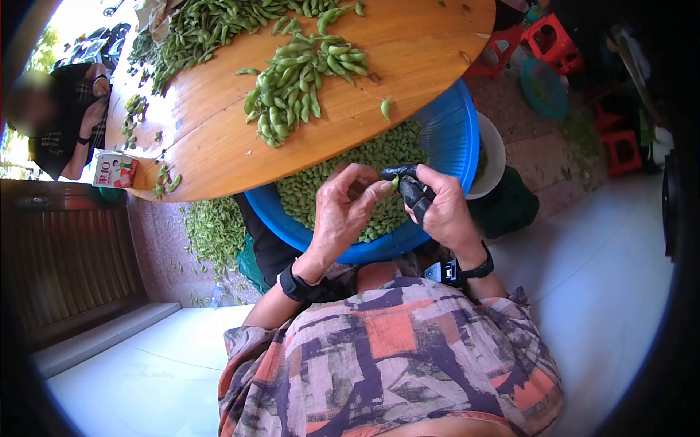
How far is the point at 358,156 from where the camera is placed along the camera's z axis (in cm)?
40.8

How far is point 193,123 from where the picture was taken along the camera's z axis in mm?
289

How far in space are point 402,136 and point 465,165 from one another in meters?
0.164

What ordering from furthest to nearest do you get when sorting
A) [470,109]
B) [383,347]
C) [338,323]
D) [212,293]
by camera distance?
[212,293] > [470,109] > [338,323] > [383,347]

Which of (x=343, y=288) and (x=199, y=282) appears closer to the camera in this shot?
(x=343, y=288)

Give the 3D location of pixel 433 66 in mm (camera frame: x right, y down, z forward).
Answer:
(134, -197, 249)

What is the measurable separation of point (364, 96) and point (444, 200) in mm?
165

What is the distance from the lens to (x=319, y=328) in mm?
233

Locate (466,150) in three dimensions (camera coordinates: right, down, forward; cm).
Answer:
(19.4, -8.3, 29.0)

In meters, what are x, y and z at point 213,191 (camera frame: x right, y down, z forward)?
(-0.181, -0.022, 0.289)

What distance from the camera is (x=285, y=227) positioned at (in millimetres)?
379

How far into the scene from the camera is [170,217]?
1068 mm

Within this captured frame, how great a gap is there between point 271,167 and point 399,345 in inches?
10.49

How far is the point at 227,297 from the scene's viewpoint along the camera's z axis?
1.044 m

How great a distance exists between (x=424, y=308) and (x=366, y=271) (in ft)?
0.377

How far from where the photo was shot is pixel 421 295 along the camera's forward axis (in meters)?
0.242

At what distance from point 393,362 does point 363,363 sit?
0.108 feet

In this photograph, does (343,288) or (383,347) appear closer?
(383,347)

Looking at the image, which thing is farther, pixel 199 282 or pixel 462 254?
pixel 199 282

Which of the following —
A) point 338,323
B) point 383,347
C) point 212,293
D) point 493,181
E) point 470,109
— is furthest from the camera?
point 212,293

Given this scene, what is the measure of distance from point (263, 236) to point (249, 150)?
0.197 metres

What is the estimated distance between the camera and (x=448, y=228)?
226 millimetres

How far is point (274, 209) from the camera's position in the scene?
395mm
